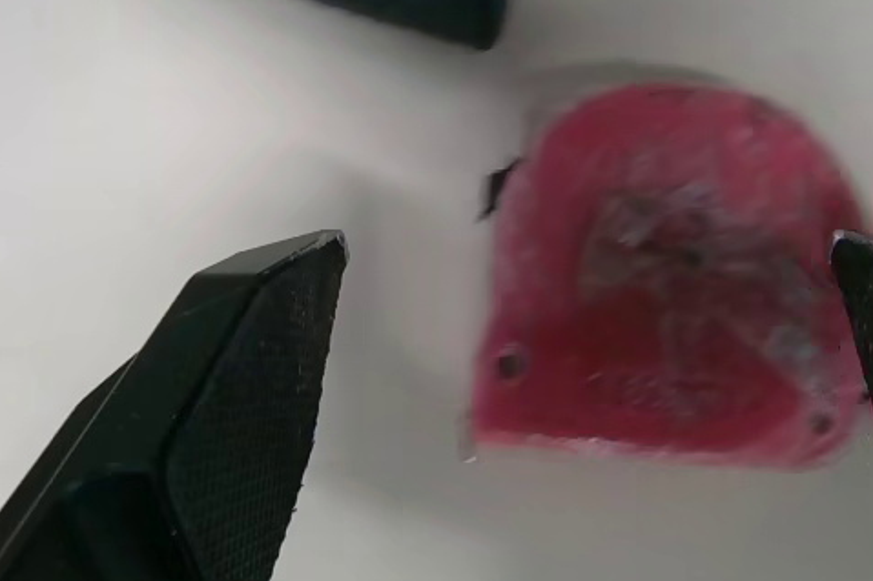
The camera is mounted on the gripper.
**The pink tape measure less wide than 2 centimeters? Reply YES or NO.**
NO

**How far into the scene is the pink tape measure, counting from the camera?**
From the viewpoint of this photo, the pink tape measure is 9.9 centimeters away.

